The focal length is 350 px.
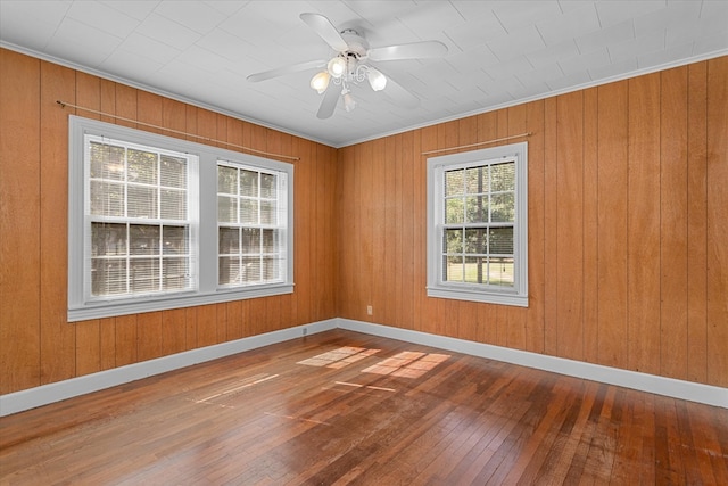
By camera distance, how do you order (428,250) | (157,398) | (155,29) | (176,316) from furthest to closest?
(428,250) → (176,316) → (157,398) → (155,29)

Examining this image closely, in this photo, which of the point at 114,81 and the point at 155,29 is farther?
the point at 114,81

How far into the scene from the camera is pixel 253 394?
3070 millimetres

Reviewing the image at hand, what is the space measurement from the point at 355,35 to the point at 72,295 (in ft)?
10.2

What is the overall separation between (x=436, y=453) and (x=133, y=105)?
3938 millimetres

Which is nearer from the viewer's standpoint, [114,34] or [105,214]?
[114,34]

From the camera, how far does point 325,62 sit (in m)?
2.43

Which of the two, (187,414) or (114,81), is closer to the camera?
(187,414)

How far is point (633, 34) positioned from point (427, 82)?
157cm

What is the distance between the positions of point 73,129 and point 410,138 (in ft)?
11.7

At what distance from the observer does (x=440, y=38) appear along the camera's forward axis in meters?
2.64

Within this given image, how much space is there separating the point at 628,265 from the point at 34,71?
17.4ft

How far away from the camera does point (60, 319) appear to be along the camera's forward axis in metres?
2.98

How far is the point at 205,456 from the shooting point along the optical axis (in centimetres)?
218

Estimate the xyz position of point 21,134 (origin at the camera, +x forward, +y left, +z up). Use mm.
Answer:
(2801, 2706, 853)

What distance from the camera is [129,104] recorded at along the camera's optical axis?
11.1 feet

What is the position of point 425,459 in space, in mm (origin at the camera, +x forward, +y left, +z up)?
(2176, -380, -1325)

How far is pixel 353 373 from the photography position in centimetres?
358

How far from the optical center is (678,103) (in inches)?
119

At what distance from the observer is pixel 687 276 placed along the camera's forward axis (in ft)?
9.76

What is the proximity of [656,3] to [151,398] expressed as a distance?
4666 millimetres

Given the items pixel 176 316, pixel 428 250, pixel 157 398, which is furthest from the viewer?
pixel 428 250

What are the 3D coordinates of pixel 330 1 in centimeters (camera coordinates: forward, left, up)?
(221, 21, 150)
